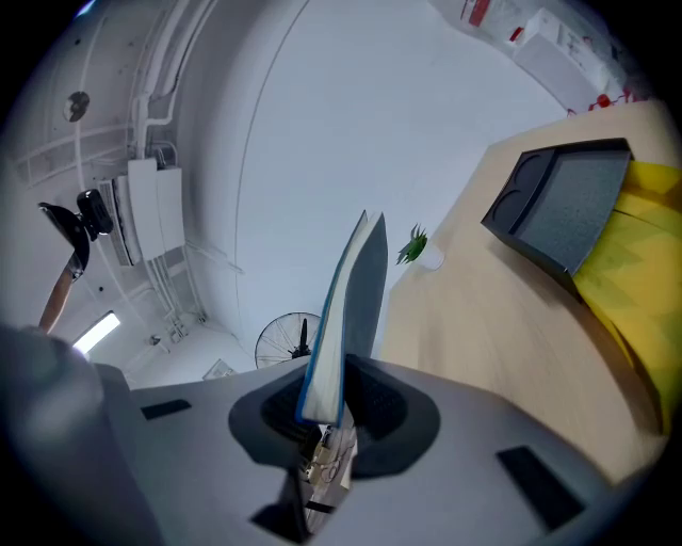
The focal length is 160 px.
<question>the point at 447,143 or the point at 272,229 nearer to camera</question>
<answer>The point at 447,143.</answer>
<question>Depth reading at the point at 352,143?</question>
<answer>2.3 feet.</answer>
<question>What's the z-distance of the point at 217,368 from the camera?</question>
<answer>6.8 feet.</answer>
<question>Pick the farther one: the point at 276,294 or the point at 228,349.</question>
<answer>The point at 228,349.</answer>
